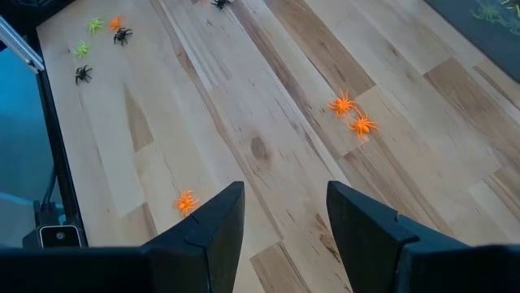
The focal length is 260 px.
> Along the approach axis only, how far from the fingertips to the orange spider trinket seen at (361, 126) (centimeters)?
18.4 cm
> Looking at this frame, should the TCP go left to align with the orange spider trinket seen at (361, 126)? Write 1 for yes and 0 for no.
0
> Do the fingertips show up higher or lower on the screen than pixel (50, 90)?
lower
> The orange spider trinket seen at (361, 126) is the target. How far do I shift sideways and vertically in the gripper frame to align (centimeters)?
9.6 cm right; 2.6 cm down
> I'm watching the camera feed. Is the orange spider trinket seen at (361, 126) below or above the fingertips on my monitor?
above
